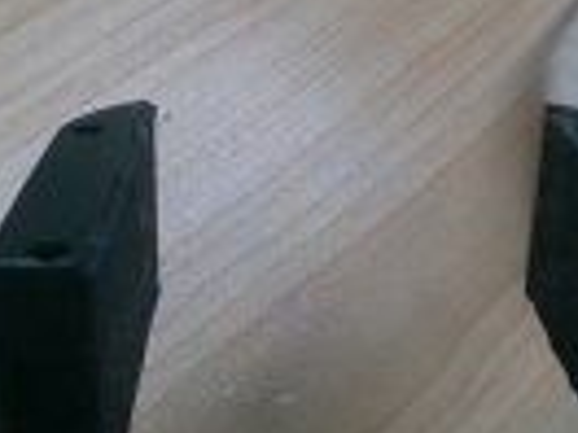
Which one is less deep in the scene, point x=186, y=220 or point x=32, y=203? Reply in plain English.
point x=32, y=203
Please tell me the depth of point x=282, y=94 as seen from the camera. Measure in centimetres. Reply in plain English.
Close to 15.6 cm.
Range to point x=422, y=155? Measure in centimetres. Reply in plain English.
Its depth is about 15.3 cm.
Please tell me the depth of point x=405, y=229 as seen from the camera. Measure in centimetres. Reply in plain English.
The camera is 14.7 cm from point x=405, y=229.
